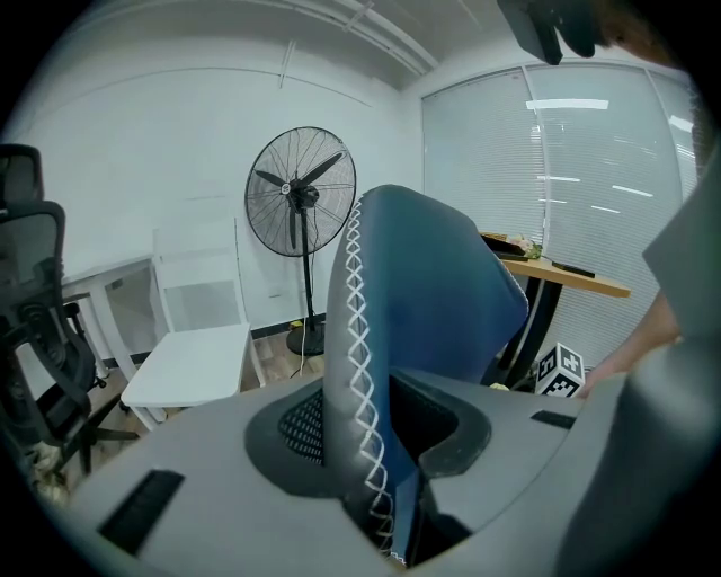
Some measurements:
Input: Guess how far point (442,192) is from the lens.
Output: 135.6 centimeters
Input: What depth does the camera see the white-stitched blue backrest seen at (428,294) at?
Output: 13.7 centimeters
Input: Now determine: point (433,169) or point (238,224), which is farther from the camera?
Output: point (433,169)
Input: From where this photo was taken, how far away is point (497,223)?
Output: 105.4 centimeters
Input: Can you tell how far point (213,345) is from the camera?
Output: 46.0 centimeters
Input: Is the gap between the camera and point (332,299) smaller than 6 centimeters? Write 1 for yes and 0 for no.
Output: 0
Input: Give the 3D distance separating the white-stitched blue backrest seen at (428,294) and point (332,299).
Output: 8.3 centimeters
